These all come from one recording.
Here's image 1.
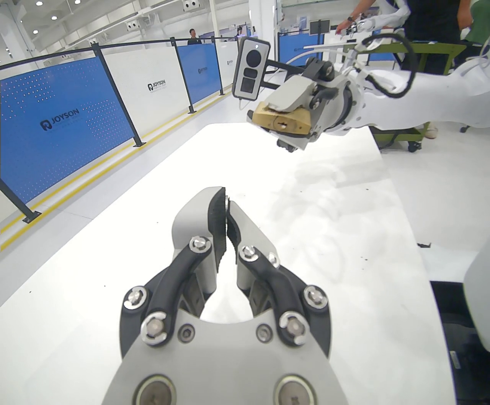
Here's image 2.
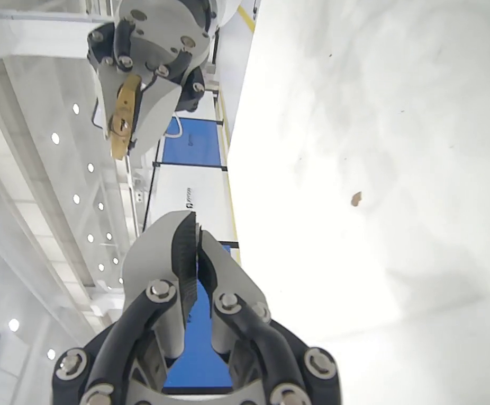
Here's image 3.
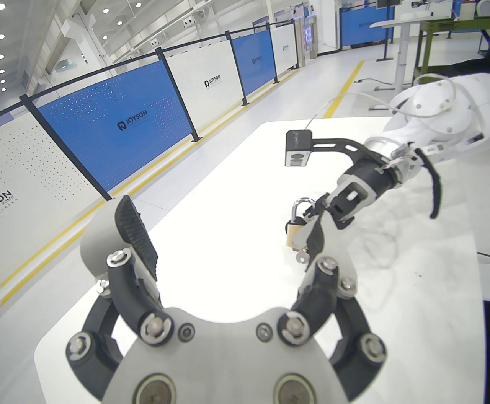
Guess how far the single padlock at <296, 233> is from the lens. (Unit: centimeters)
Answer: 25.9 cm.
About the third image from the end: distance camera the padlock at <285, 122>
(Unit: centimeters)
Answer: 17.4 cm.
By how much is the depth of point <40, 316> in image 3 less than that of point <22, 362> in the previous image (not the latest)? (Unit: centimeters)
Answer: 222.5 cm.
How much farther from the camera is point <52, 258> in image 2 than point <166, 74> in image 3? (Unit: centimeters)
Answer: 219.8 cm.
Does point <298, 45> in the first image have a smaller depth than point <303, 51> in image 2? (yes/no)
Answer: No.
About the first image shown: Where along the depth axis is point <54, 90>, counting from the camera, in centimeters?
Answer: 151.3 cm.
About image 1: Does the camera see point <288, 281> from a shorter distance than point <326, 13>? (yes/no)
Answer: Yes.
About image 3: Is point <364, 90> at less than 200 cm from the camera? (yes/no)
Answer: No.
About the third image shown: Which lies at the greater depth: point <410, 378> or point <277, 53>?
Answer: Point <277, 53>.
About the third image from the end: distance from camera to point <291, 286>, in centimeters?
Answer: 7.3 cm.
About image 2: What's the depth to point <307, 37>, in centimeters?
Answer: 36.6 cm.
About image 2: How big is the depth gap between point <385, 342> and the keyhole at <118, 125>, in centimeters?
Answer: 3.6 cm.
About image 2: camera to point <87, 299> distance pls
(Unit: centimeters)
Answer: 482.2 cm.
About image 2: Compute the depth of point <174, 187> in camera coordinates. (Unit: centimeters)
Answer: 330.8 cm.
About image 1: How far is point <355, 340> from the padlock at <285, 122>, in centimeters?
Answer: 23.4 cm.
